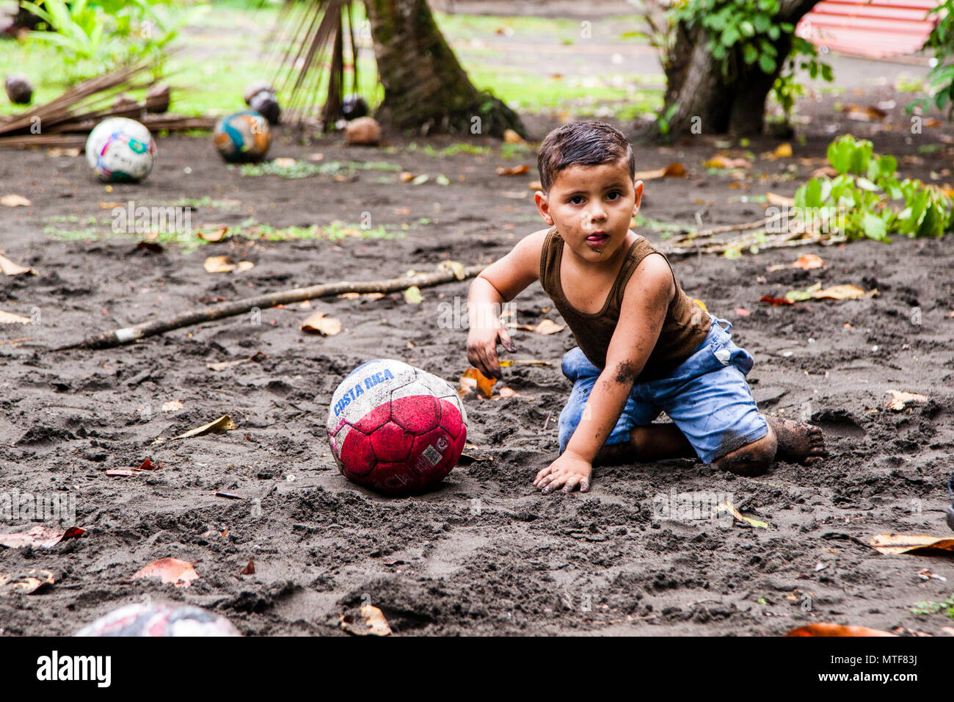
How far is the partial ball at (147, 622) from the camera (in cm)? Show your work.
Edges: (74, 634), (241, 633)
True size ≈ 28.7 cm
Apparent size = √((241 − 74)² + (634 − 633)²) = 167 px
Focal length ≈ 890 px
Depth = focal length × true size / apparent size = 890 × 28.7 / 167 = 153.0 cm
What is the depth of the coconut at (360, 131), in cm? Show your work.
Edges: (344, 131), (381, 131)
True size ≈ 36.7 cm
Apparent size = 381 − 344 = 37 px
Depth = focal length × true size / apparent size = 890 × 36.7 / 37 = 882.8 cm
